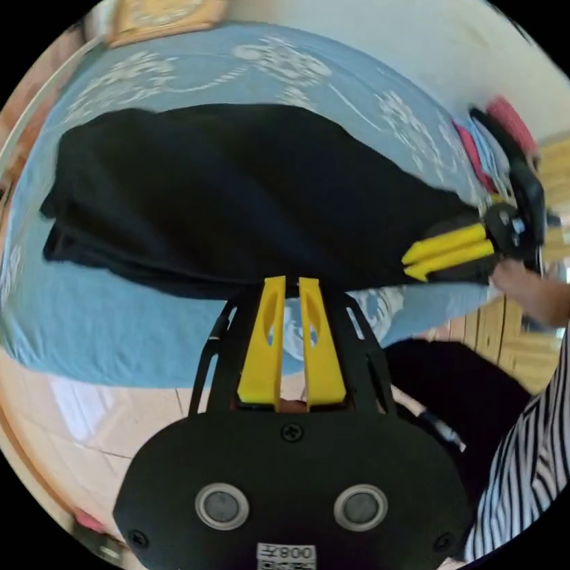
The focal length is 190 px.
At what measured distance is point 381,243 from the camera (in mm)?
283

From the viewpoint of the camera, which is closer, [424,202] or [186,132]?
[186,132]

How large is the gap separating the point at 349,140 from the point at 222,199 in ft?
0.86

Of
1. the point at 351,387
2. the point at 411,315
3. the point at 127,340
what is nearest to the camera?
the point at 351,387

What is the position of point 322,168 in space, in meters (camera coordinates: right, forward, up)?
(0.055, 0.259, 0.176)

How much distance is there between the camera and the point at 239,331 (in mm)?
85

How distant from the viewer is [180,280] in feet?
0.65

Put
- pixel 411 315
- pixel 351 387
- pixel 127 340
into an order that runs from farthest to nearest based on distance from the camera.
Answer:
pixel 411 315 → pixel 127 340 → pixel 351 387

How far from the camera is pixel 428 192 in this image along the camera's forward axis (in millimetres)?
345

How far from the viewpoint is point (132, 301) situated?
0.18m

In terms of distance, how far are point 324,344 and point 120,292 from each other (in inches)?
9.08

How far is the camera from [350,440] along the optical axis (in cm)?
4.3

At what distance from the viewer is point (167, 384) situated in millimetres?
191

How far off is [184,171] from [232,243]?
0.371ft

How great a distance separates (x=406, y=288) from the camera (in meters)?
0.30

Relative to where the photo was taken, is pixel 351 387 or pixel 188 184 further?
pixel 188 184

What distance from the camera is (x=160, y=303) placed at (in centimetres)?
19.5

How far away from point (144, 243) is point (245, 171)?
5.88 inches

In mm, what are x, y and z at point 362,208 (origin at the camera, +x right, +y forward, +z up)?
(121, 276, 120)

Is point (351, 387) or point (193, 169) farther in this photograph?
point (193, 169)

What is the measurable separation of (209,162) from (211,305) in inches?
7.02

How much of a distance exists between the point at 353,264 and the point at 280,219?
0.394ft

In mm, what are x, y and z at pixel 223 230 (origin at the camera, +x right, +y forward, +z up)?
(-72, 214, 63)
